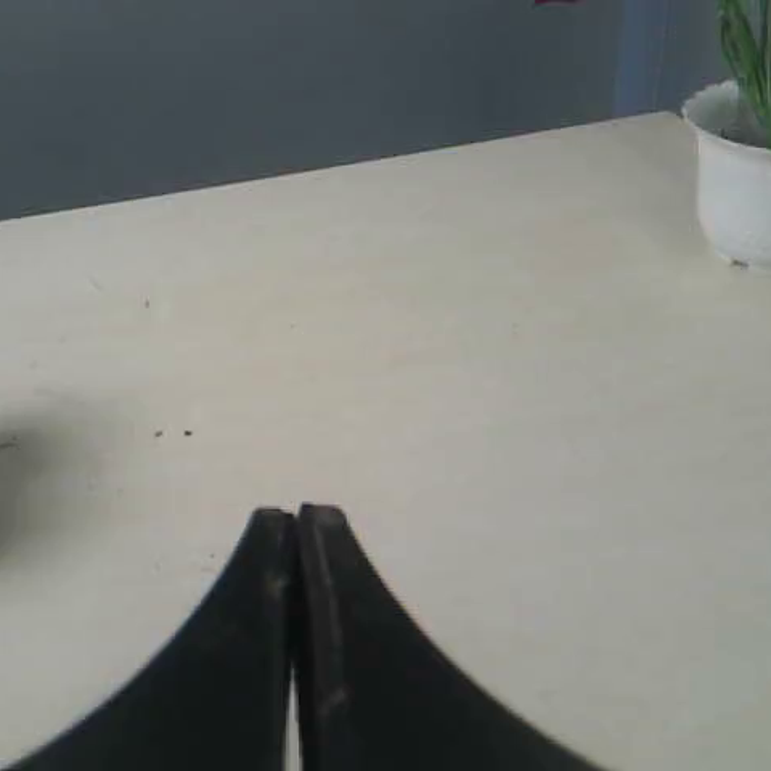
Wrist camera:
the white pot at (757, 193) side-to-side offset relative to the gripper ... 0.248 m to the right
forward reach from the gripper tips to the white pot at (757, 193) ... 0.327 m
